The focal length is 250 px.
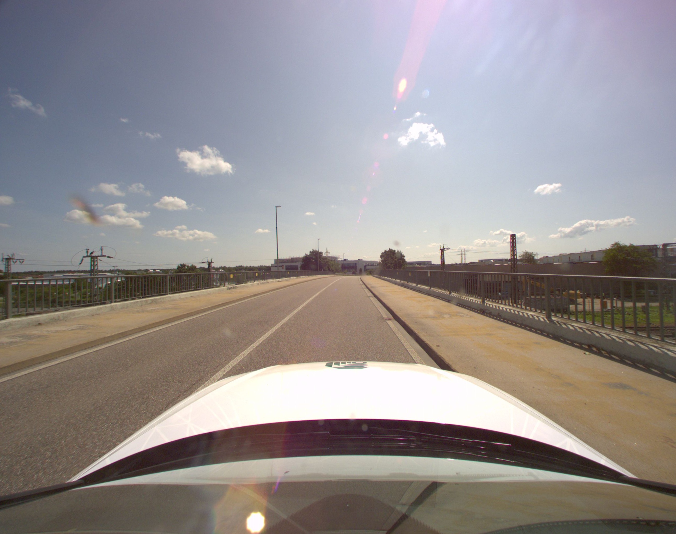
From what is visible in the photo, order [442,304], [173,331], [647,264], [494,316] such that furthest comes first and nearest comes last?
[647,264] → [442,304] → [494,316] → [173,331]

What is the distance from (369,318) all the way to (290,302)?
481cm

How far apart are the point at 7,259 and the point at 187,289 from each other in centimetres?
6379

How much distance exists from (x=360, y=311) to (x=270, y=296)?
22.8 ft

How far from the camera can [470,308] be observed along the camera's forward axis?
788 centimetres

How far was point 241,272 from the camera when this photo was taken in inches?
722

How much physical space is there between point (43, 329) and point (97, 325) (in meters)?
0.95

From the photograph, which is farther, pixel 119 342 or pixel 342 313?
pixel 342 313

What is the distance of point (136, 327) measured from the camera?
6.10 m

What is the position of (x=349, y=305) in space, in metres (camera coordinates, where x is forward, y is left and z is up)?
(10.04, -0.26, -1.57)

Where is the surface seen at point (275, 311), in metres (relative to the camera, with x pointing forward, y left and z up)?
(8.86, 2.35, -1.60)

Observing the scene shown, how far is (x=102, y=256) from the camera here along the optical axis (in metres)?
25.2

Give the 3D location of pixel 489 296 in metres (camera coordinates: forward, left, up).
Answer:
(7.34, -4.27, -0.89)

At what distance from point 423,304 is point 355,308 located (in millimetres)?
2422

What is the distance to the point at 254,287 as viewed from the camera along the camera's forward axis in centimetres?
1779

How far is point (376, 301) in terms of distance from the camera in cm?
1118

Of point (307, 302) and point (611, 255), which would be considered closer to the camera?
point (307, 302)

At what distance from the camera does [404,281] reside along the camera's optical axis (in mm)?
19246

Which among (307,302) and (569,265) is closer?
(307,302)

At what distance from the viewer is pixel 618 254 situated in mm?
66385

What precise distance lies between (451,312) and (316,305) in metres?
5.03

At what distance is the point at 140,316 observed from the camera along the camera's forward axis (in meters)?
7.24

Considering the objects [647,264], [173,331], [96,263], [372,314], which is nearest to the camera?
[173,331]
